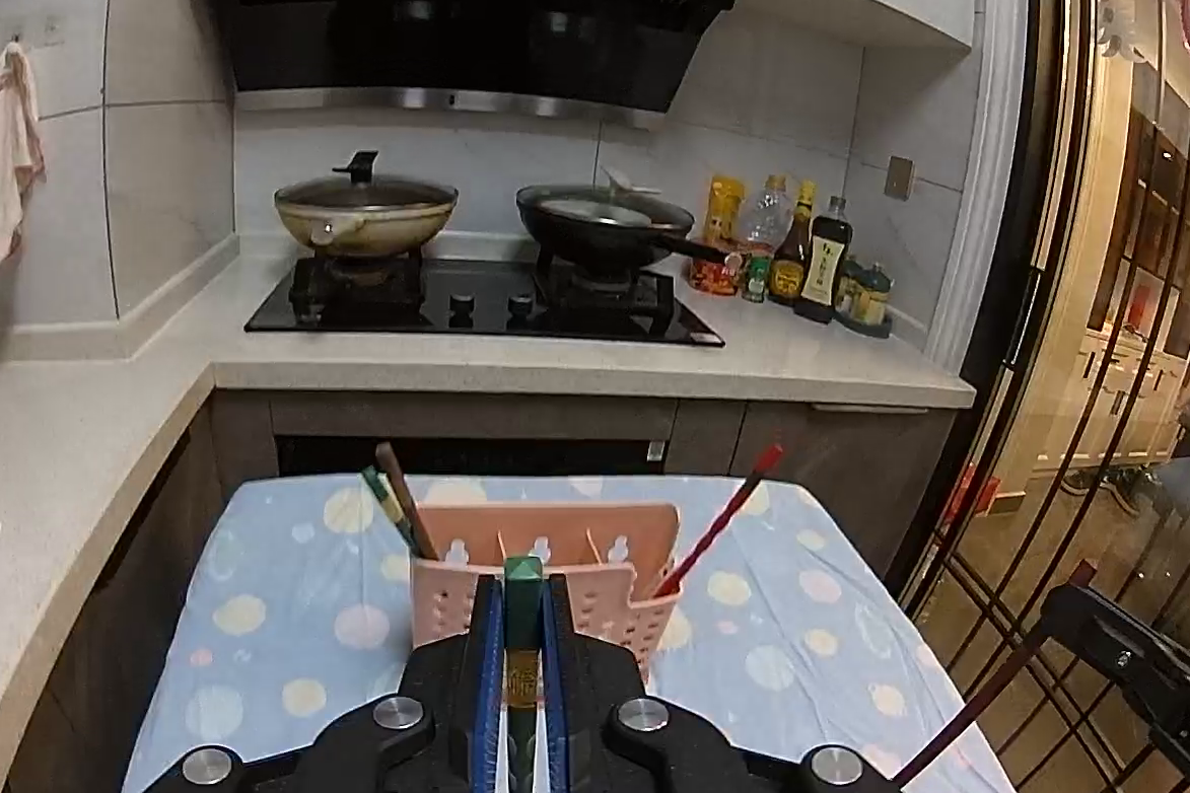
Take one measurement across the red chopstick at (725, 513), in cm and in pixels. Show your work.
True size ≈ 13.4 cm
Edge pixels: (660, 597), (780, 444)
Size in pixels = √((780 - 660)² + (597 - 444)²) = 194 px
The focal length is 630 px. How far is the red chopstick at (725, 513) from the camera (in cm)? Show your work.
Depth = focal length × true size / size in pixels = 630 × 13.4 / 194 = 43.5 cm
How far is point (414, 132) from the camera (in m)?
1.188
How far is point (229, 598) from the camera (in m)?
0.486
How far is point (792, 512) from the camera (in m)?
0.694
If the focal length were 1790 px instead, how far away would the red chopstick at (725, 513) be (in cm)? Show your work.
Depth = focal length × true size / size in pixels = 1790 × 13.4 / 194 = 123.6 cm
